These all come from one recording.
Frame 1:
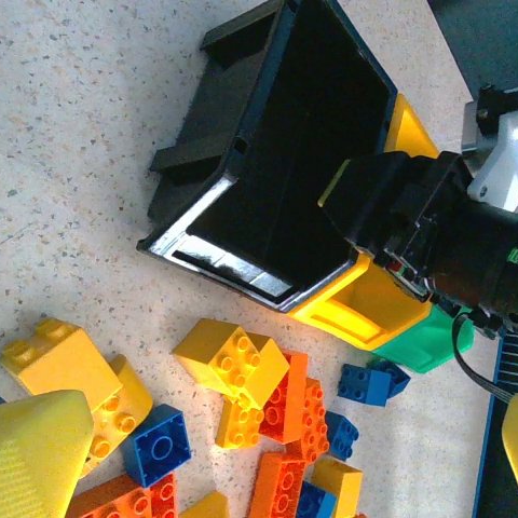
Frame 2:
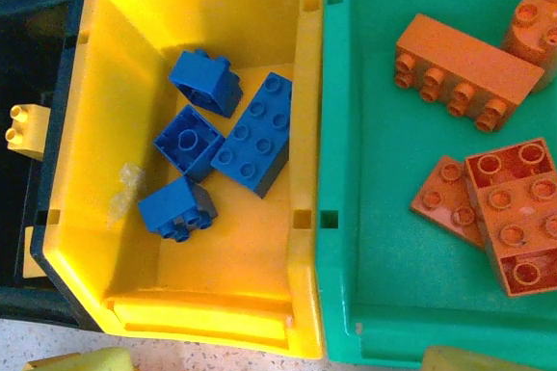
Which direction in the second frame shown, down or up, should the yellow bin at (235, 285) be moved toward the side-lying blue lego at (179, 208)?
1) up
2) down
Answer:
1
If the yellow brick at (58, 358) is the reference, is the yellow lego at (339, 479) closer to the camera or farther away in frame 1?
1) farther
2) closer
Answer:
1
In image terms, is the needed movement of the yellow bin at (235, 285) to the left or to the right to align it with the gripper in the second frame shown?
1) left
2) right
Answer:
2
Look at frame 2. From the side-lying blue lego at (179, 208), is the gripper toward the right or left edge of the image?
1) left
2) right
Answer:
2
